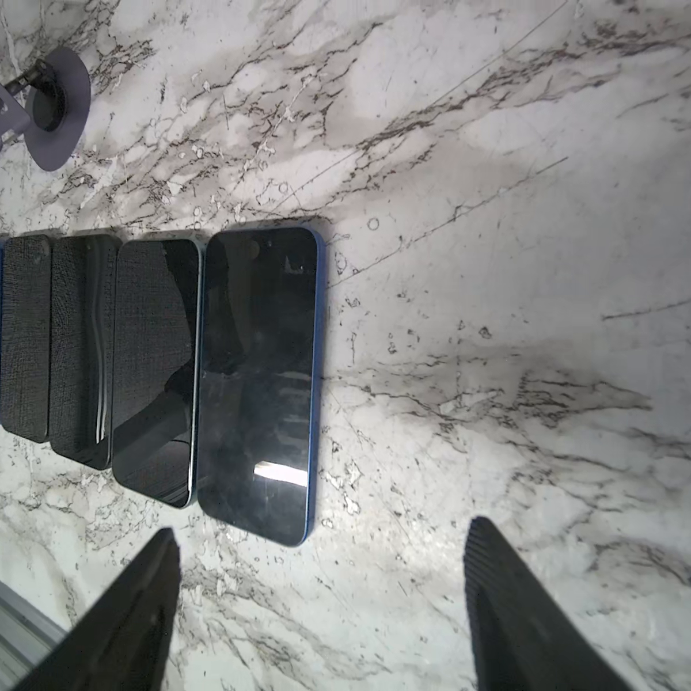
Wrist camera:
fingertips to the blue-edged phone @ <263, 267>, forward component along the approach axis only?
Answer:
About 0.126 m.
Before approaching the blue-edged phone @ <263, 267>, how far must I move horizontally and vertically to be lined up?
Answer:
0.016 m to the left and 0.027 m up, roughly.
